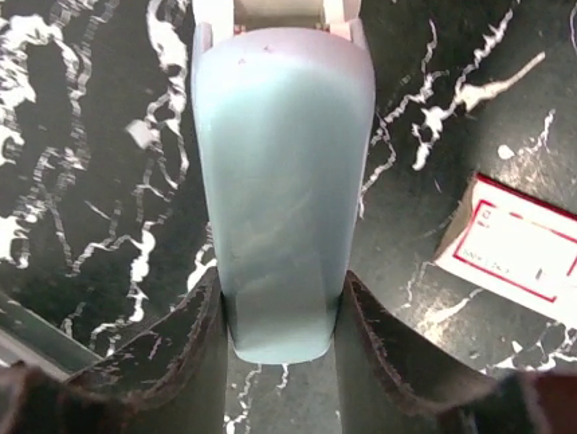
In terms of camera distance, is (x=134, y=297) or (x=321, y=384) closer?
(x=321, y=384)

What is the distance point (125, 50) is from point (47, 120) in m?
0.061

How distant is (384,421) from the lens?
2.61 inches

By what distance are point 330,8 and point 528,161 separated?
0.151m

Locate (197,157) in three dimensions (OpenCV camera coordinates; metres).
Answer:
(-0.043, -0.028, 0.253)

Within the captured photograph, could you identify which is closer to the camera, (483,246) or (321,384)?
(483,246)

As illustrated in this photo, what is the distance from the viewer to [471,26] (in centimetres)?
20.4

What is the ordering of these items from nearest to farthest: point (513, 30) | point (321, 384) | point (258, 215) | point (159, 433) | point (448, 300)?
point (159, 433)
point (258, 215)
point (513, 30)
point (448, 300)
point (321, 384)

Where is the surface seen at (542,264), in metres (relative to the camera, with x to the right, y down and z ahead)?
(0.099, 0.018, 0.203)

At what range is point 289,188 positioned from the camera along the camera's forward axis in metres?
0.093

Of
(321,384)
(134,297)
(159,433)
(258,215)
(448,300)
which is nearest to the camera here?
(159,433)

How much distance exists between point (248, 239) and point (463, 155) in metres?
0.138

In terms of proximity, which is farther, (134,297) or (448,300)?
(134,297)

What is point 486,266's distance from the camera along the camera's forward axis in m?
0.210

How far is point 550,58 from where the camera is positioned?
0.650 ft

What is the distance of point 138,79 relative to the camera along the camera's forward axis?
0.835 ft

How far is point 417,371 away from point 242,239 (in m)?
0.044

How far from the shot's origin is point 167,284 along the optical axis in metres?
0.273

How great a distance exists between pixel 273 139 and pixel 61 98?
0.224 m

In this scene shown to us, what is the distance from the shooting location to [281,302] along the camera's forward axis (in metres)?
0.119

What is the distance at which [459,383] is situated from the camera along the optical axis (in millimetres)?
72

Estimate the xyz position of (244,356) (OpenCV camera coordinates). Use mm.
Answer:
(-11, 36, 137)
